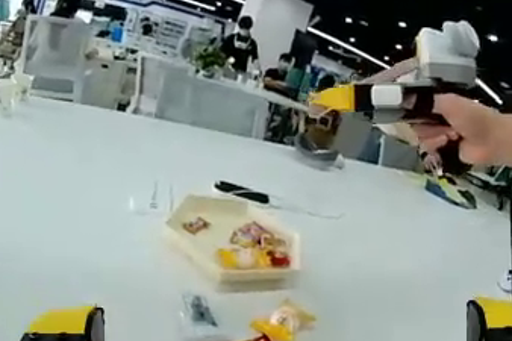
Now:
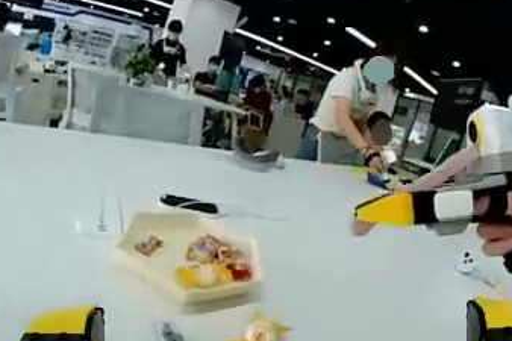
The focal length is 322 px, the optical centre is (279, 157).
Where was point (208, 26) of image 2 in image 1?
[280, 23]
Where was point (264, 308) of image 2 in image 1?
[295, 296]
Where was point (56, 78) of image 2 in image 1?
[126, 65]
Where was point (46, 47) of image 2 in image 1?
[116, 35]
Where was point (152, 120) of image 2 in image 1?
[217, 111]
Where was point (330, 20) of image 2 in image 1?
[402, 24]
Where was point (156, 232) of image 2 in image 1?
[205, 214]
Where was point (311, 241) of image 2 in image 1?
[356, 240]
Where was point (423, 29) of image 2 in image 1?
[493, 38]
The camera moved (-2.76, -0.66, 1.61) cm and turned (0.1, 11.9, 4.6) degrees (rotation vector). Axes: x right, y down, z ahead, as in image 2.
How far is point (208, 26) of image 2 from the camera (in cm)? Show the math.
Same point in image 1: (280, 23)
Lens distortion: too large to triangulate
Estimated depth ≈ 531.7 cm
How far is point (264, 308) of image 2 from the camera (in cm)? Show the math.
Same point in image 1: (295, 296)
Lens distortion: too large to triangulate
Estimated depth ≈ 38.9 cm
